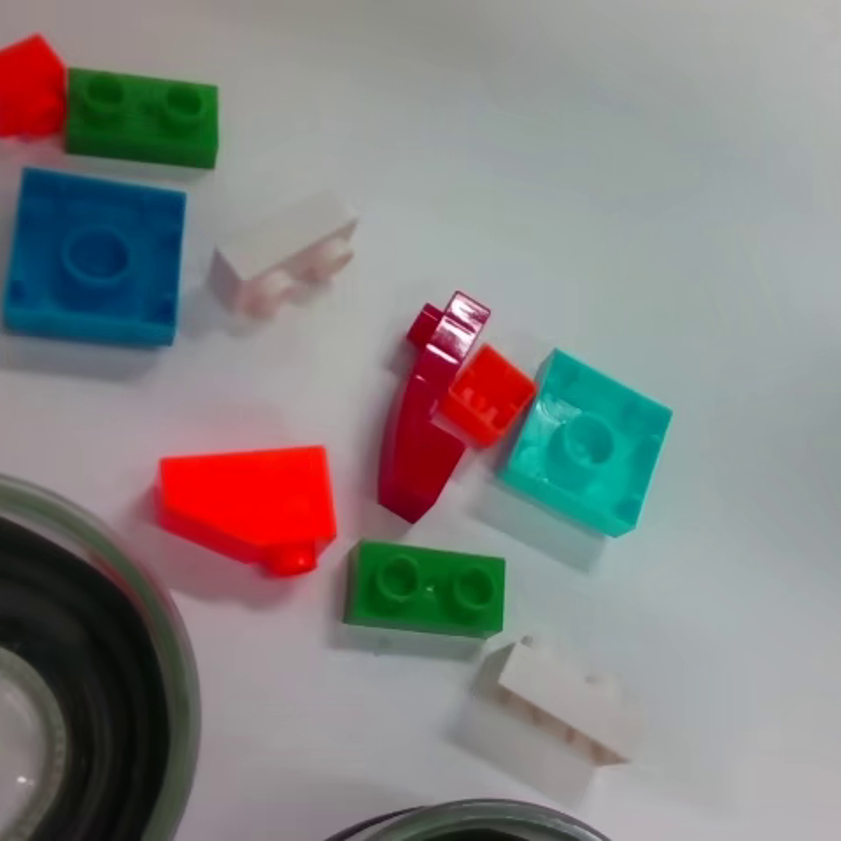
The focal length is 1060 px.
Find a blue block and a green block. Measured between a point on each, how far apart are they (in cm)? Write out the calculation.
Blue block: at (97, 244), depth ≈ 21.7 cm
Green block: at (135, 118), depth ≈ 23.0 cm
Difference across the image ≈ 2.9 cm
Depth difference = 23.0 − 21.7 = 1.3 cm
Straight-line distance = √(difference across the image² + depth difference²) = √(2.9² + 1.3²) = 3.2 cm
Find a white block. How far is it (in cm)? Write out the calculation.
Location: (291, 253)
Opposite edges: (221, 295), (355, 216)
Apparent size = √((355 − 221)² + (295 − 216)²) = 156 px
True size ≈ 3.4 cm
Distance from the camera = focal length × true size / apparent size = 1060 × 3.4 / 156 = 23.1 cm
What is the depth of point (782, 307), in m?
0.282
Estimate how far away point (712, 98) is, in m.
0.299
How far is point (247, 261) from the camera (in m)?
0.221
